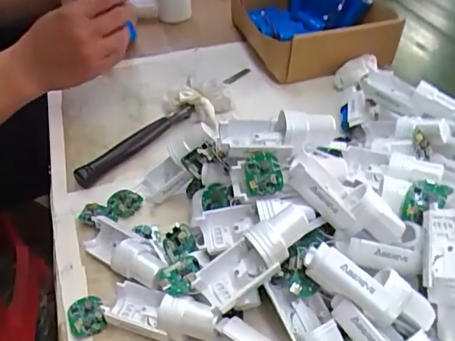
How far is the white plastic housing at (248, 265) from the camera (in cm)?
34.7
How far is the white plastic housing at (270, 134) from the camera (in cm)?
39.4
